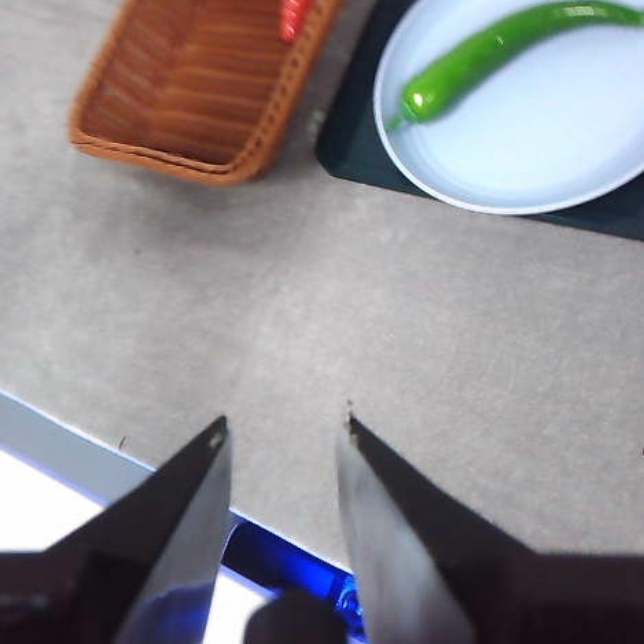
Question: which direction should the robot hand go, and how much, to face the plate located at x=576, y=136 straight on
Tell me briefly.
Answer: About 18.3 centimeters right and 3.3 centimeters up.

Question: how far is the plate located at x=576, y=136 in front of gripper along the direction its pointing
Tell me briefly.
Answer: Around 30.3 centimeters forward.

